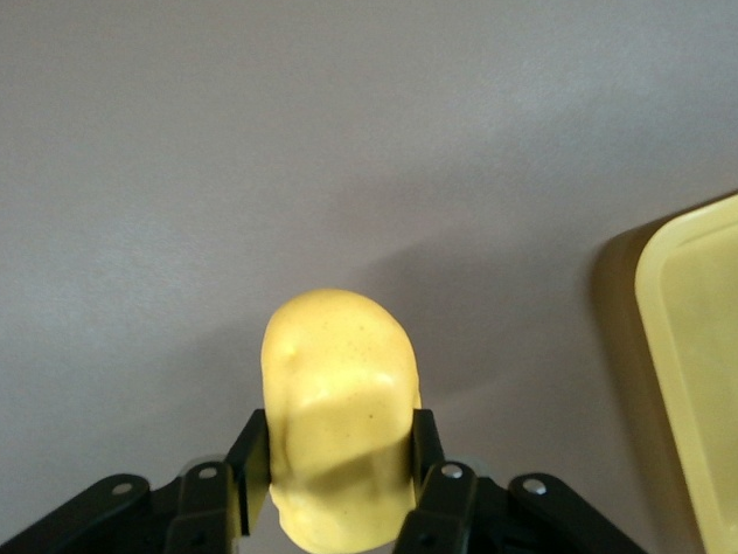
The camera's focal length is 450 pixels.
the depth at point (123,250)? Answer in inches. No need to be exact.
About 10 inches.
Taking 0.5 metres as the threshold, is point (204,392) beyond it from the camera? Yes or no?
No.
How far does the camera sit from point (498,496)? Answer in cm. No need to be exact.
About 11 centimetres.
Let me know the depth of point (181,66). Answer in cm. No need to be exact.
About 25 centimetres.
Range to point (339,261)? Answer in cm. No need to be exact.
About 26 centimetres.
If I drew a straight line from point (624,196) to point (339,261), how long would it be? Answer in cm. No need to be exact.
About 17 centimetres.
